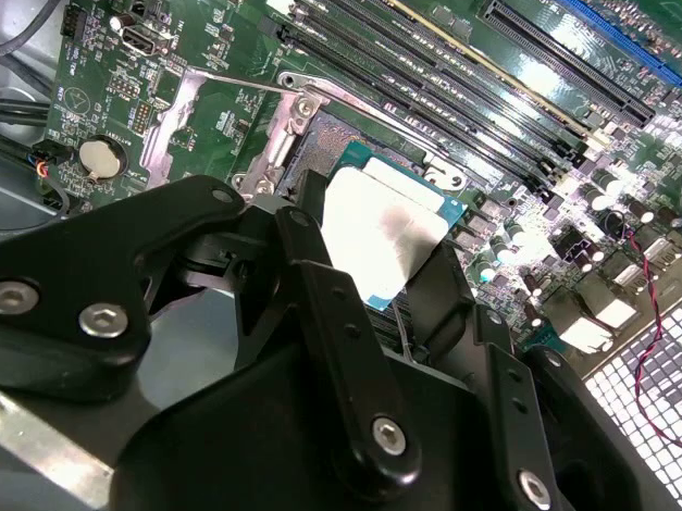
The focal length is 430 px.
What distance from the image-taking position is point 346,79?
0.192 metres

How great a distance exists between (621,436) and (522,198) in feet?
0.480

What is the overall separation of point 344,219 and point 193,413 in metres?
0.096

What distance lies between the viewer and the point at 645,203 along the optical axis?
218 millimetres

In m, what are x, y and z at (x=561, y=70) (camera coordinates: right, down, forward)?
(0.096, -0.081, 0.185)

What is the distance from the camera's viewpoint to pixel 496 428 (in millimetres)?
78

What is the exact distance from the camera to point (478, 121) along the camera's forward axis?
0.653ft

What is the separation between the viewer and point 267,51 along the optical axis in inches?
7.46

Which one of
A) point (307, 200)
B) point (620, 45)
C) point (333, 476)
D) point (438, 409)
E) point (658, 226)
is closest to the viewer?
point (333, 476)

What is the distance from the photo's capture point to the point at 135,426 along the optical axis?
0.205 feet

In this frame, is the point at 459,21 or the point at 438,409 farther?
the point at 459,21

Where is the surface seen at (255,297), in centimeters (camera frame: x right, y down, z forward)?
(-2.2, 1.1, 11.2)

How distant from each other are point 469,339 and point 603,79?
144 mm

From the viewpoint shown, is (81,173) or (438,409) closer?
(438,409)

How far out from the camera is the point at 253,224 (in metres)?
0.113

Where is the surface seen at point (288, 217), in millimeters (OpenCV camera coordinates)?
(-13, -10, 112)

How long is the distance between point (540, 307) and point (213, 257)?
21.2 centimetres

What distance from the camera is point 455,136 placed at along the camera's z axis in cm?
20.3

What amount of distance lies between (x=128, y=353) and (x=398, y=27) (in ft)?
0.557

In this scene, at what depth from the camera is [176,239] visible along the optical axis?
3.55 inches

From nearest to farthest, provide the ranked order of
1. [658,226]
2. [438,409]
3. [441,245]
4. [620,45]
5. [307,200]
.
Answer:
[438,409] < [307,200] < [441,245] < [620,45] < [658,226]

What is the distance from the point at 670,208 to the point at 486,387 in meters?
0.195

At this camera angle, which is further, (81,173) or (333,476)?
(81,173)
